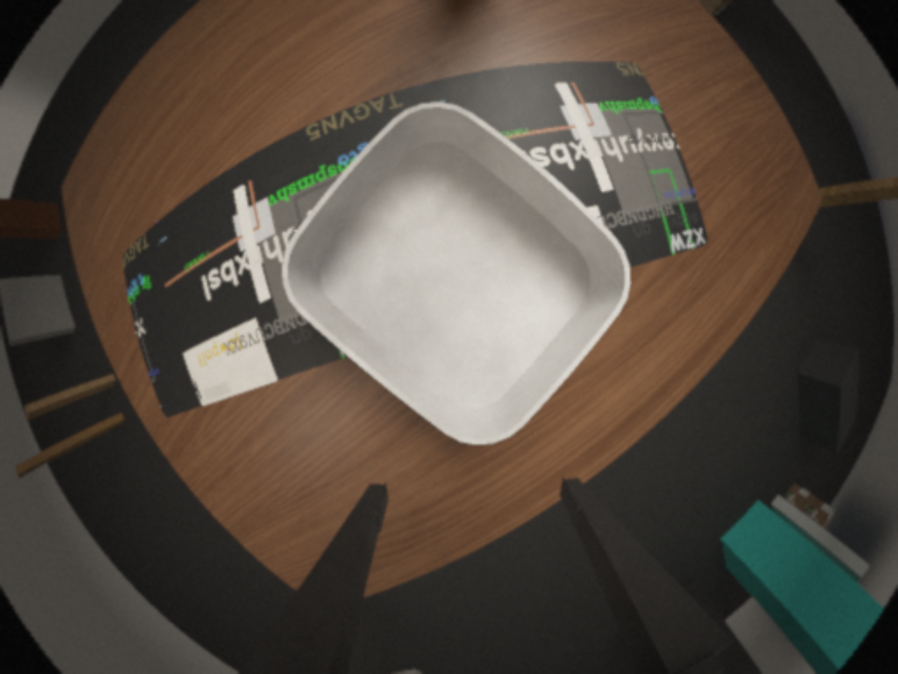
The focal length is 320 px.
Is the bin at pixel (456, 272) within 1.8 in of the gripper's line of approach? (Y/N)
N

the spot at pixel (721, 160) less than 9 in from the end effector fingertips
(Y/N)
N

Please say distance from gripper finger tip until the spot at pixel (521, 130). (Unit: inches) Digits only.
11.3

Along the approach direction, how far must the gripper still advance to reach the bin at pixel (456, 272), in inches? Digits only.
6.8

